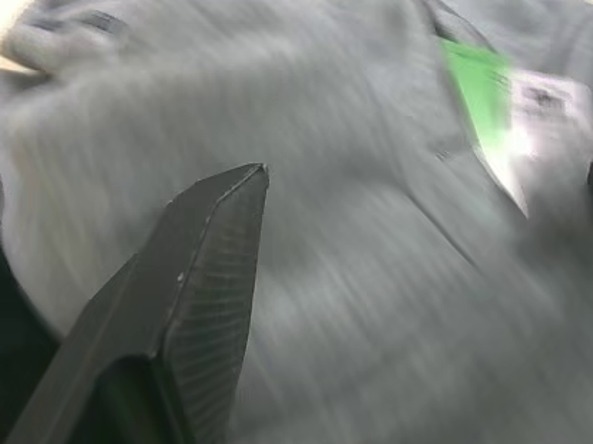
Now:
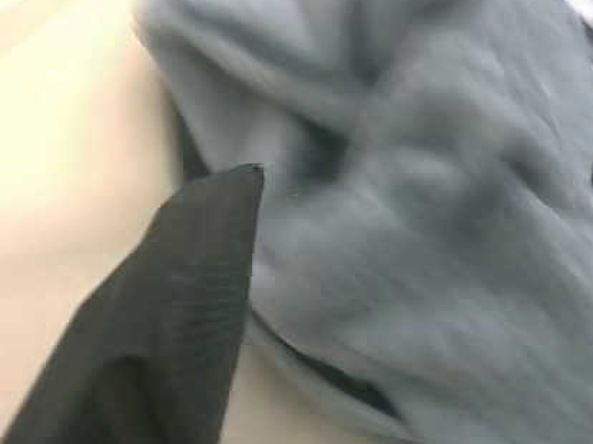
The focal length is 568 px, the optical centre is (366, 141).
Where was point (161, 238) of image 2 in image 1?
on the gripper
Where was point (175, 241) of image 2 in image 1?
on the gripper
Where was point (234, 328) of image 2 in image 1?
on the gripper
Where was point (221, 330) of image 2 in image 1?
on the gripper
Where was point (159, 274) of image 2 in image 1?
on the gripper
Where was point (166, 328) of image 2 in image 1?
on the gripper
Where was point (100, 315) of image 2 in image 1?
on the gripper
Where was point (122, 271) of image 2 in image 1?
on the gripper
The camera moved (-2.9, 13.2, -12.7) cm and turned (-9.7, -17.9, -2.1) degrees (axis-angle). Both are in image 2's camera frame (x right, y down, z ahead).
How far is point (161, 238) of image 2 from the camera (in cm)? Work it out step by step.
Match in image 1: it moves with the camera, so can't triangulate
Depth: about 7.2 cm
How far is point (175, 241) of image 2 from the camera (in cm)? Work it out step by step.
Match in image 1: it moves with the camera, so can't triangulate
Depth: about 7.0 cm
